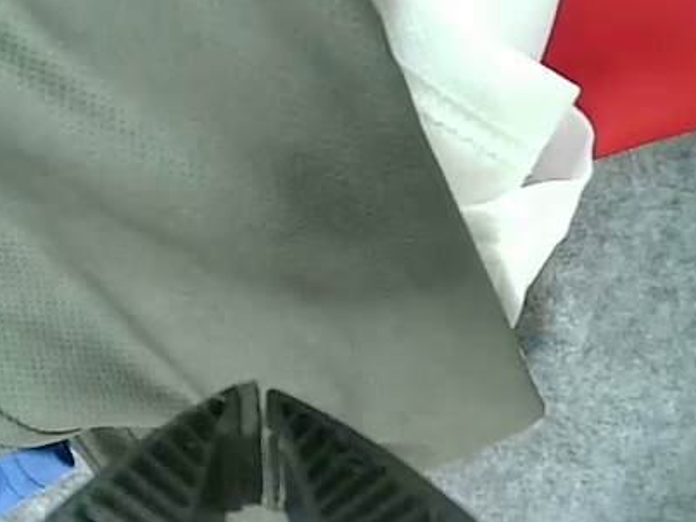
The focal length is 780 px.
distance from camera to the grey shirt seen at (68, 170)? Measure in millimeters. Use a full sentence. From the lens, the grey shirt seen at (68, 170) is about 132 millimeters away.
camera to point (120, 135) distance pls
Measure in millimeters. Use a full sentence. The distance between the lens and point (120, 135) is 127 millimeters.
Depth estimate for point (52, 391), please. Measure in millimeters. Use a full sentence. Relative to the camera, point (52, 391) sits at a depth of 160 millimeters.
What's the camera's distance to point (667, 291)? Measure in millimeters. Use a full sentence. From the look of it, point (667, 291) is 213 millimeters from the camera.
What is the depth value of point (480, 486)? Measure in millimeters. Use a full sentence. The distance between the lens and point (480, 486) is 227 millimeters.
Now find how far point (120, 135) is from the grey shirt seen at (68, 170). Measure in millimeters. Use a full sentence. Point (120, 135) lies at a distance from the grey shirt seen at (68, 170) of about 13 millimeters.
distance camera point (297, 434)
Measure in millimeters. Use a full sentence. From the lens, point (297, 434) is about 122 millimeters away.
